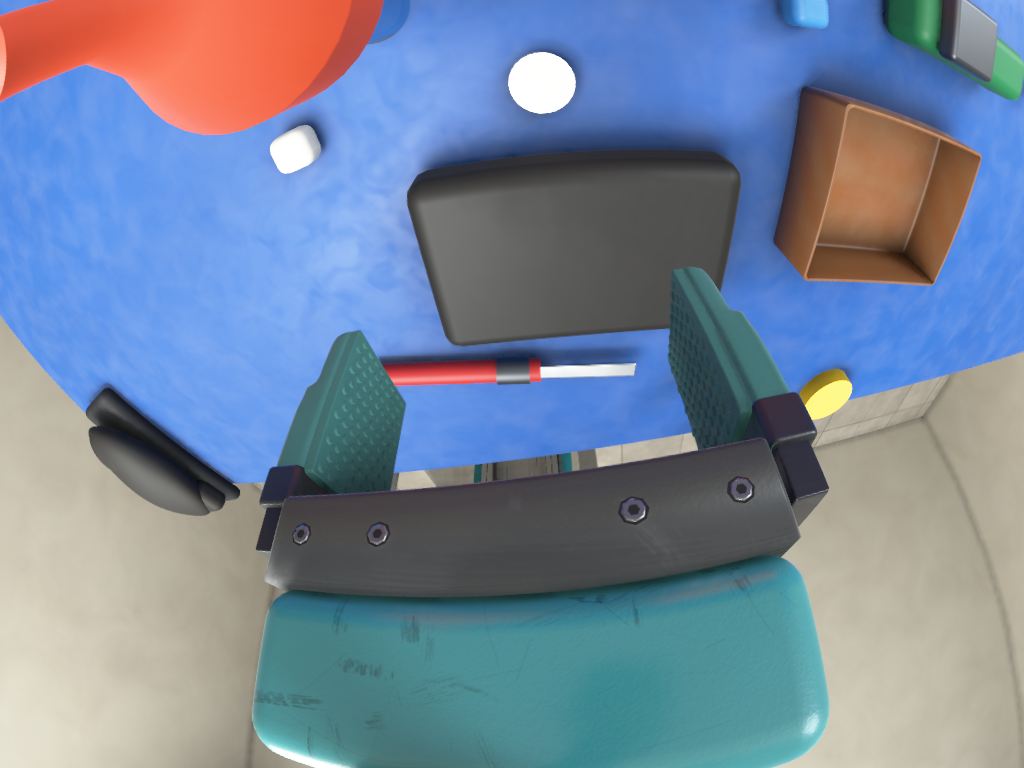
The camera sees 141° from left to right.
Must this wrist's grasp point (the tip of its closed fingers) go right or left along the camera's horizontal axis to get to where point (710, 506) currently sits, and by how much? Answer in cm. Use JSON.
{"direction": "right", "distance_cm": 2.7}

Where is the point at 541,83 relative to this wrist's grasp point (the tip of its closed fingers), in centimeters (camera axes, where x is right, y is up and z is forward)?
(1.4, 16.5, 7.1)

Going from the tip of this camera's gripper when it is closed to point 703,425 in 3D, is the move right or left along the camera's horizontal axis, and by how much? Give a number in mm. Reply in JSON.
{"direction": "right", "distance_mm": 47}

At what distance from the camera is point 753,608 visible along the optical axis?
4.4 cm

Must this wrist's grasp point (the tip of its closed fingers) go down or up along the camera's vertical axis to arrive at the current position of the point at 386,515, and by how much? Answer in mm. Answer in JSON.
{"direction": "down", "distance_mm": 36}

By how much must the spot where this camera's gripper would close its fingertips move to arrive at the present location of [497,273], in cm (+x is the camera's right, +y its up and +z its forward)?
(-1.3, 6.1, 14.0)

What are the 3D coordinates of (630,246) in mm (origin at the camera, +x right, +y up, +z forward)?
(77, 90, 254)

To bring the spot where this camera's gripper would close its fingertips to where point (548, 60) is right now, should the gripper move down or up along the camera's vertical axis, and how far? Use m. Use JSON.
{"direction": "up", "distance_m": 0.176}

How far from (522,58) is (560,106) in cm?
3.9

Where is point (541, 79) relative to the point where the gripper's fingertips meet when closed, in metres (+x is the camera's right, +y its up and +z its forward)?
(0.014, 0.167, 0.069)

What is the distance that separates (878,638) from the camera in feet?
3.885

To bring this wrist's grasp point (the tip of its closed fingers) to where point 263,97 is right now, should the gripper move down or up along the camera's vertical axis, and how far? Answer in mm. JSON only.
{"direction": "up", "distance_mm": 66}

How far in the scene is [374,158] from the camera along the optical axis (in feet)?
0.812

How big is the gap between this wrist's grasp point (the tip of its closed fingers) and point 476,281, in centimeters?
15.8

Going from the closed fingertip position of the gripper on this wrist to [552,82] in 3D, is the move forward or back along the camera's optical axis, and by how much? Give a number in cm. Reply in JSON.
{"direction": "forward", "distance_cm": 7.1}

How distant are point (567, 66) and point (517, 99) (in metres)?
0.037

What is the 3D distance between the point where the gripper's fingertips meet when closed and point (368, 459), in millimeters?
59

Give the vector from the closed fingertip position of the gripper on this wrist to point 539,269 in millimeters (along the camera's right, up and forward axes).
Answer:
(15, 63, 138)

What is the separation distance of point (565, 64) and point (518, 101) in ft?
0.122

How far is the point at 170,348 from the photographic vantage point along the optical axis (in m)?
0.370
